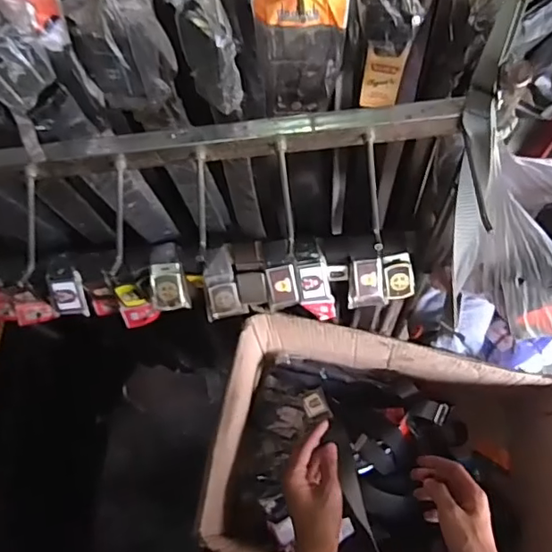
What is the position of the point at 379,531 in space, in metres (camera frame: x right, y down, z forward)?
(0.169, 0.418, 0.856)

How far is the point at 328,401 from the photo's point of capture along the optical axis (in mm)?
978

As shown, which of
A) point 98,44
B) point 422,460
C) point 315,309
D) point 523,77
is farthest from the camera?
point 315,309

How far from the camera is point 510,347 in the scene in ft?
4.427

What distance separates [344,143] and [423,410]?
0.609 m

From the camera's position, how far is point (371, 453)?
0.888m

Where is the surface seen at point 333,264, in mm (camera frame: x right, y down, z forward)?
(77, -13, 711)

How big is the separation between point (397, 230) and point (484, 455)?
1.752 ft

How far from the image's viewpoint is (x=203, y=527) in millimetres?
764

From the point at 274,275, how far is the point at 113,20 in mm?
375

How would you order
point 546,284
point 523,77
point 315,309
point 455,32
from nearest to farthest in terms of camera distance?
1. point 523,77
2. point 455,32
3. point 546,284
4. point 315,309

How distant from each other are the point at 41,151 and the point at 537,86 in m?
0.456

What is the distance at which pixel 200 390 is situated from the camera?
1.530m

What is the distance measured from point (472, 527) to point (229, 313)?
39.5cm

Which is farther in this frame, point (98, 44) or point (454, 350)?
point (454, 350)

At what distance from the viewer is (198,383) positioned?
152.2cm

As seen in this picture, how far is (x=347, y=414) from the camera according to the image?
93.5 centimetres

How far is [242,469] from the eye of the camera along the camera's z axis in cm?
98.9

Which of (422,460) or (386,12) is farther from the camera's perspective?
(422,460)

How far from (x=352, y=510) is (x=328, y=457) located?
11.5 cm

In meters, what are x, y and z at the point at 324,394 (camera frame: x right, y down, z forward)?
(0.092, 0.220, 0.985)

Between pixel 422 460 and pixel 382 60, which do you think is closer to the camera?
pixel 382 60

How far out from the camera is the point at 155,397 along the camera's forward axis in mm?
1478
